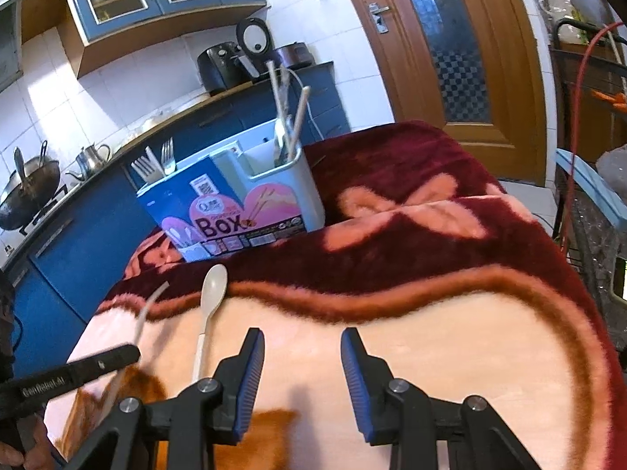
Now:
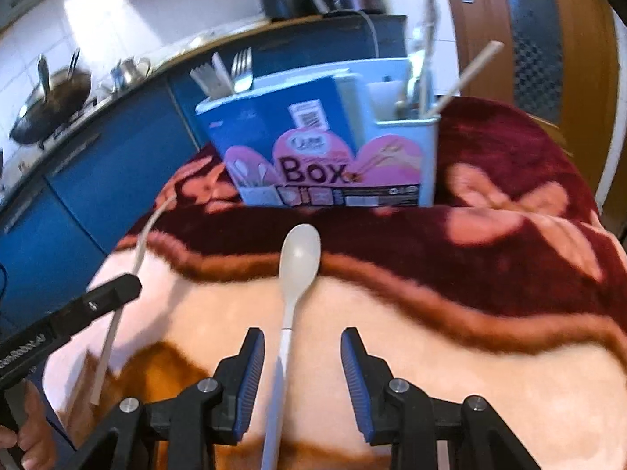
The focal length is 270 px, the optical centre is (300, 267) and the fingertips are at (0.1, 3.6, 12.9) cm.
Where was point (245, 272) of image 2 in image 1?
[182, 307]
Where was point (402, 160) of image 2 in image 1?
[278, 201]
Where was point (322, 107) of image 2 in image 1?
[210, 178]
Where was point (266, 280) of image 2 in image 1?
[194, 309]
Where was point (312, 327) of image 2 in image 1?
[222, 332]
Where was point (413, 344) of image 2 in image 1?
[289, 329]
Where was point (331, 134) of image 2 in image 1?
[222, 196]
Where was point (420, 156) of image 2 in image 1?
[291, 193]
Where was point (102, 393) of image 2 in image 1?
[90, 414]
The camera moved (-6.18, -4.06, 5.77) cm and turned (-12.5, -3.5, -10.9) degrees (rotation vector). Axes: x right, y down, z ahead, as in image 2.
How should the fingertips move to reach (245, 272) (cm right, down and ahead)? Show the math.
Same point in image 1: (182, 307)
Lens distortion: small
With the camera's turn undone = (182, 307) rotated by (12.5, 3.5, 10.9) degrees = (201, 227)
Shift in y = 227 - 272 = -45 px
Pixels from centre = 227 - 267 = -40 px
Depth = (focal length × move down - pixels from centre × move ahead) / shift = (270 × (-4.06) - (-40) × 5.77) / (-45) = (-1096.2 - (-230.8)) / (-45) = -865.4 / (-45) = 19.2 cm
Right of the camera = (x - centre x) × depth / focal length = (245 - 300) × 19.2 / 270 = -3.9 cm
Down from the camera = (y - centre y) × depth / focal length = (272 - 267) × 19.2 / 270 = 0.4 cm
From the fingertips = (right, down, depth) - fingertips = (-3.9, 0.4, 19.2) - (0.1, 3.6, 12.9) = (-4.0, -3.2, 6.3) cm
Between the fingers? no
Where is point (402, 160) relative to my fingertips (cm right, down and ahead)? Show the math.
Same point in image 1: (278, 201)
Lens distortion: too large to triangulate
Depth ≈ 17.2 cm
Right of the camera ≈ 7.2 cm
Down from the camera ≈ -7.6 cm
From the fingertips = (right, down, depth) - fingertips = (7.2, -7.6, 17.2) - (0.1, 3.6, 12.9) = (7.1, -11.2, 4.3) cm
Between the fingers? no
